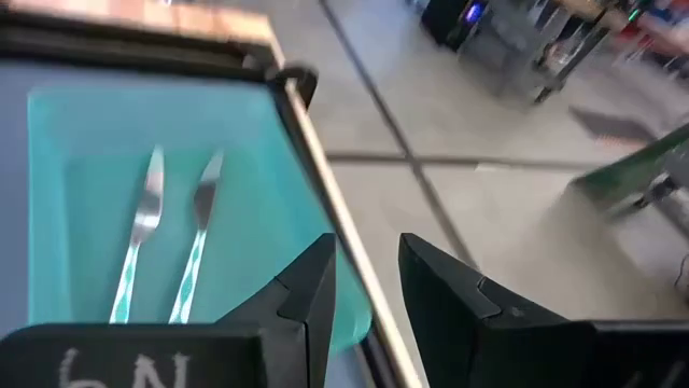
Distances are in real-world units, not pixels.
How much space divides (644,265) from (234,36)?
2.635 metres

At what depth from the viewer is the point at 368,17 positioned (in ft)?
9.909

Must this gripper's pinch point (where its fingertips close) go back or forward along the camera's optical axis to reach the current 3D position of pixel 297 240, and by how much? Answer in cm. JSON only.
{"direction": "forward", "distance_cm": 21.3}

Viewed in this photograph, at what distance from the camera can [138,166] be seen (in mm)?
323

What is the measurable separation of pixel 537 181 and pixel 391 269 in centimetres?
143.1

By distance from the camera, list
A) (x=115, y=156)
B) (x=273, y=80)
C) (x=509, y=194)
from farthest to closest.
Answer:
(x=509, y=194) → (x=273, y=80) → (x=115, y=156)

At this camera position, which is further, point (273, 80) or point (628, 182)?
point (628, 182)

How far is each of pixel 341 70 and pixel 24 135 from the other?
215.0 centimetres

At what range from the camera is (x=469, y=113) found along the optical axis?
2.548 m

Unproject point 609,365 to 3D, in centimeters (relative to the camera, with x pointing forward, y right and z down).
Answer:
(3.7, 2.9, 1.9)

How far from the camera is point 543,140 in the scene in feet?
8.848

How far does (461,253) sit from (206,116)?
4.928ft

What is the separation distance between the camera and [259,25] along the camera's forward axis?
0.567 m

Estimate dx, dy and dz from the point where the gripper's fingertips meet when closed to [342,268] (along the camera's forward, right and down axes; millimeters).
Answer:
(153, -10, 39)

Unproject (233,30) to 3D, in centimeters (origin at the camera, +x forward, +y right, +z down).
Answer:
(52.7, -16.5, -24.3)

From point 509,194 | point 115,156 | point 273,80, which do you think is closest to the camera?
point 115,156

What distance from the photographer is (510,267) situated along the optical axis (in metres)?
1.681

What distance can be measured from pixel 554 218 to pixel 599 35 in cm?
166.2

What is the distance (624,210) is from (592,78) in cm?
237.9

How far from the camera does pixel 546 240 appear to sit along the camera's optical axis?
191.6cm

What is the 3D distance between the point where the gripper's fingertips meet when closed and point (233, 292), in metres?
0.209

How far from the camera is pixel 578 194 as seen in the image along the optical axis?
2.360 m

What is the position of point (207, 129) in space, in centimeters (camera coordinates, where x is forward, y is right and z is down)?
(35.0, -13.5, -6.2)

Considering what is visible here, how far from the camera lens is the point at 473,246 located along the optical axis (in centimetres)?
168.7

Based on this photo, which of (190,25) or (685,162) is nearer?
(190,25)

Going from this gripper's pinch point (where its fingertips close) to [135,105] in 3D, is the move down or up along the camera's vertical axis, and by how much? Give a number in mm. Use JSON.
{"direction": "up", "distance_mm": 93}

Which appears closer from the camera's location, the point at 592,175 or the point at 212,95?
the point at 212,95
